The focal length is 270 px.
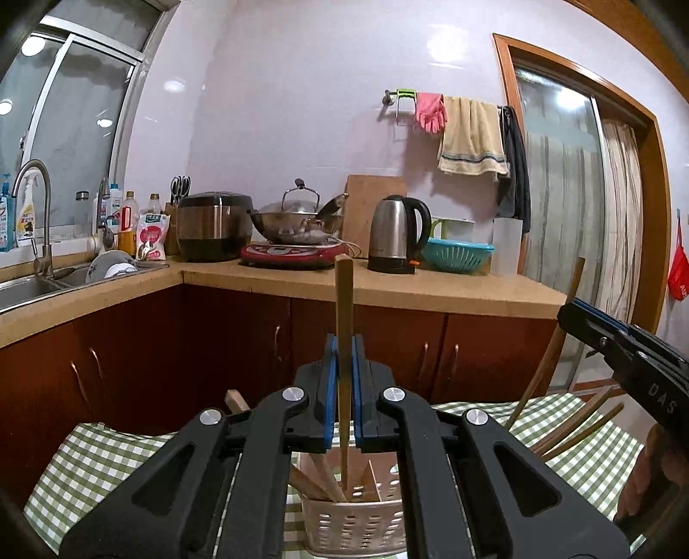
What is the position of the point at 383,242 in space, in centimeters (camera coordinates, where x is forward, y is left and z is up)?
(77.0, -11.4, 10.5)

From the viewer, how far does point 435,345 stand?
0.580 m

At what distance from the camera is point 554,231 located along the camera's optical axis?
117.1 cm

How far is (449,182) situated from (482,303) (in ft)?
2.265

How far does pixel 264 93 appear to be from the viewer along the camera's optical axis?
1.086 metres

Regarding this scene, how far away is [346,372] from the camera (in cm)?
10.0

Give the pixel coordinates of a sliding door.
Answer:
[573,207]

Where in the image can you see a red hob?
(294, 256)

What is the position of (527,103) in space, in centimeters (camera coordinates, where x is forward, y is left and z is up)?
(105.0, -110.3, 105.2)

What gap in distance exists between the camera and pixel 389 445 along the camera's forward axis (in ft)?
0.214

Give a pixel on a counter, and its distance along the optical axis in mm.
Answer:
(431,293), 564 mm

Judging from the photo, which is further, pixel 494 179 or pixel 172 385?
pixel 494 179

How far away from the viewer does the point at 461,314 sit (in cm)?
55.3

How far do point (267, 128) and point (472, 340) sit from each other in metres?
1.245

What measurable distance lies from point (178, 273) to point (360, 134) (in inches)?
36.24

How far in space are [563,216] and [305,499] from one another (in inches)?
68.61

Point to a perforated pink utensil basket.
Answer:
(353,525)

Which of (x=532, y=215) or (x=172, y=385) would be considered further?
(x=532, y=215)

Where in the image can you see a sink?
(26, 293)

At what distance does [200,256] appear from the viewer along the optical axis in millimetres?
786

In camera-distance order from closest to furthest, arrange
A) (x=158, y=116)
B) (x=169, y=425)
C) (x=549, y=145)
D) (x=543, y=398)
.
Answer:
(x=543, y=398)
(x=169, y=425)
(x=158, y=116)
(x=549, y=145)

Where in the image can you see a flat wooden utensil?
(345, 301)

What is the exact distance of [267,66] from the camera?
105.5cm
